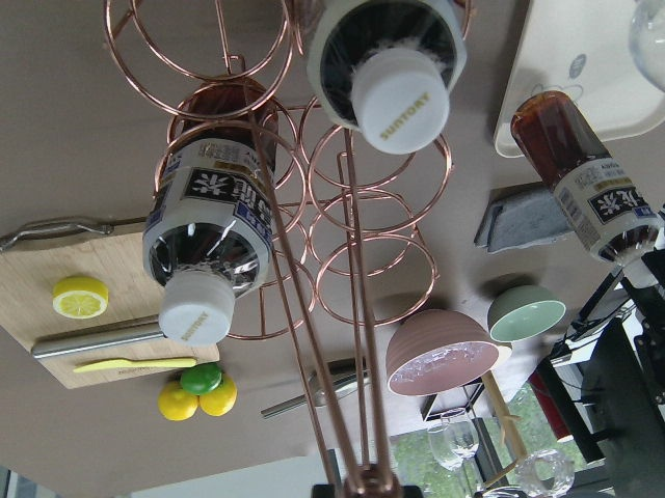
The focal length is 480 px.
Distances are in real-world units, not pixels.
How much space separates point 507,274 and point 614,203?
0.375 meters

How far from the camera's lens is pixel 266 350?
70.9cm

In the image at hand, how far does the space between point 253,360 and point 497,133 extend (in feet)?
1.540

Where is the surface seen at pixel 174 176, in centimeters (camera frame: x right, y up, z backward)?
(-8.0, 3.8, -24.2)

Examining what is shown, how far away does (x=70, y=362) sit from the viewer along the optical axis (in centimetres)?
59.6

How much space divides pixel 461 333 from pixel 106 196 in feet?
1.620

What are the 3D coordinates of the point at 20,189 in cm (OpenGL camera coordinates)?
(-27.6, 5.5, -42.5)

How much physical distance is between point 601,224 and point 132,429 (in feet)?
2.680

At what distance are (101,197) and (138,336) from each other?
205mm

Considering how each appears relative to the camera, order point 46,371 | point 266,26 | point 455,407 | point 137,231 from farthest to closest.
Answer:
point 455,407 > point 46,371 > point 137,231 > point 266,26

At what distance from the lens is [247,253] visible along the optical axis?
0.229 meters

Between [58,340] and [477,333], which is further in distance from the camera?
[477,333]

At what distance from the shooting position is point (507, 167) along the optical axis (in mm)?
547

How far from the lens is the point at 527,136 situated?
0.437m

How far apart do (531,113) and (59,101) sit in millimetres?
395

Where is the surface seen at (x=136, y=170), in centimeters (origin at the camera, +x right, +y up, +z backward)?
(-17.4, 7.2, -42.9)

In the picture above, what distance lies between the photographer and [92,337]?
1.855ft

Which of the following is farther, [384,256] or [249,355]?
[249,355]

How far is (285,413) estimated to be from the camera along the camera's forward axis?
920mm

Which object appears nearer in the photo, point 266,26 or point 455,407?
point 266,26

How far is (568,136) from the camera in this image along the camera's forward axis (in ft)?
1.318

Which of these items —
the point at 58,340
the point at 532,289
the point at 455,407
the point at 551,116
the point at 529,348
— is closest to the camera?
the point at 551,116

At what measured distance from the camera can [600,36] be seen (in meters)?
0.425
